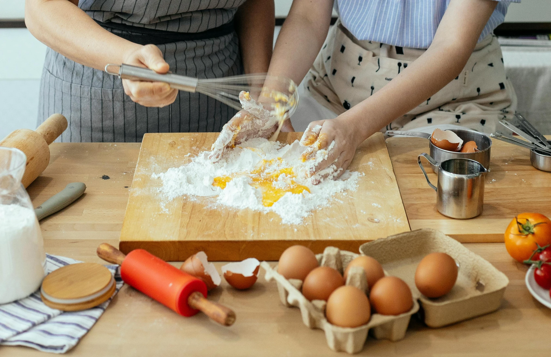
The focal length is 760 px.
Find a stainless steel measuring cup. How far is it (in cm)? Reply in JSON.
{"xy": [448, 154], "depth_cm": 98.8}
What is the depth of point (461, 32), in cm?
109.6
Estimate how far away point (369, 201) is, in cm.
95.1
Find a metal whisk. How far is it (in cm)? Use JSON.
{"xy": [221, 85], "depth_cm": 109.7}
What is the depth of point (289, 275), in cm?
77.2
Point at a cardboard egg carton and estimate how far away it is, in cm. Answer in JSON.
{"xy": [318, 306], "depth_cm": 74.1}
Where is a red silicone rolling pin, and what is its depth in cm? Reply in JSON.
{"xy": [165, 284], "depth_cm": 78.1}
